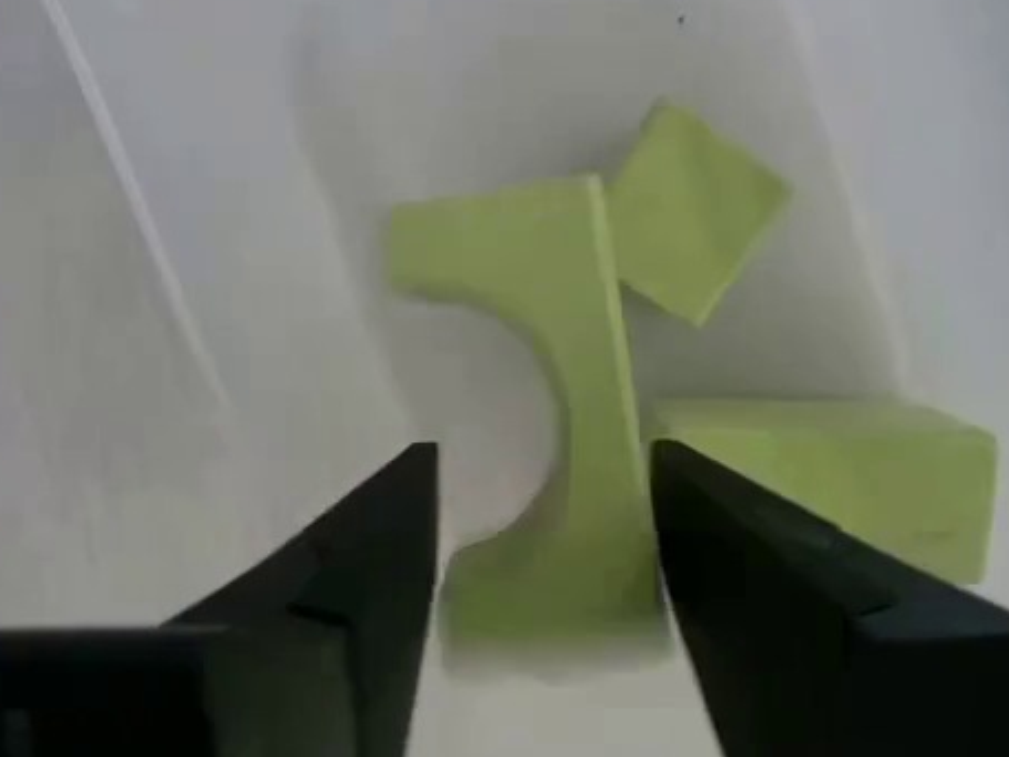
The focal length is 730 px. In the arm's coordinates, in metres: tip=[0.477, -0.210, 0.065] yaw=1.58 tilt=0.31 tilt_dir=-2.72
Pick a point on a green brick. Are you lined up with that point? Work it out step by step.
Green brick: at (830, 485)
Where the gripper would land: (562, 483)
Gap right in the picture ~ 0.049 m
Gap up in the picture ~ -0.006 m
Picture right, in the arm's axes = (cos(yaw), sin(yaw)) = (cos(1.58), sin(1.58)) = (-0.009, 1.000)
Picture up, in the arm's axes = (-sin(yaw), cos(yaw)) = (-1.000, -0.009)
Move = gap right * picture right + gap up * picture up = 0.049 * (-0.009, 1.000) + (-0.006) * (-1.000, -0.009) = (0.006, 0.049) m
Goal = tip + move = (0.477, -0.210) + (0.006, 0.049) = (0.483, -0.161) m
Distance to move = sqrt(0.006**2 + 0.049**2) = 0.049 m
Lined up (within 0.02 m)? 0.049 >= 0.02, so no
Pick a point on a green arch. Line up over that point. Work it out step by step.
Green arch: at (563, 384)
Where the gripper would land: (562, 483)
Gap right in the picture ~ 0.000 m
Gap up in the picture ~ 0.017 m
Picture right, in the arm's axes = (cos(yaw), sin(yaw)) = (cos(1.58), sin(1.58)) = (-0.009, 1.000)
Picture up, in the arm's axes = (-sin(yaw), cos(yaw)) = (-1.000, -0.009)
Move = gap right * picture right + gap up * picture up = 0.000 * (-0.009, 1.000) + 0.017 * (-1.000, -0.009) = (-0.017, 0.000) m
Goal = tip + move = (0.477, -0.210) + (-0.017, 0.000) = (0.460, -0.210) m
Distance to move = sqrt((-0.017)**2 + 0.000**2) = 0.017 m
Already lined up (within 0.02 m)? 0.017 < 0.02, so yes
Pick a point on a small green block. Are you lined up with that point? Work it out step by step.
Small green block: at (698, 184)
Where the gripper would land: (562, 483)
Gap right in the picture ~ 0.022 m
Gap up in the picture ~ 0.049 m
Picture right, in the arm's axes = (cos(yaw), sin(yaw)) = (cos(1.58), sin(1.58)) = (-0.009, 1.000)
Picture up, in the arm's axes = (-sin(yaw), cos(yaw)) = (-1.000, -0.009)
Move = gap right * picture right + gap up * picture up = 0.022 * (-0.009, 1.000) + 0.049 * (-1.000, -0.009) = (-0.049, 0.022) m
Goal = tip + move = (0.477, -0.210) + (-0.049, 0.022) = (0.428, -0.188) m
Distance to move = sqrt((-0.049)**2 + 0.022**2) = 0.054 m
Lined up (within 0.02 m)? 0.054 >= 0.02, so no
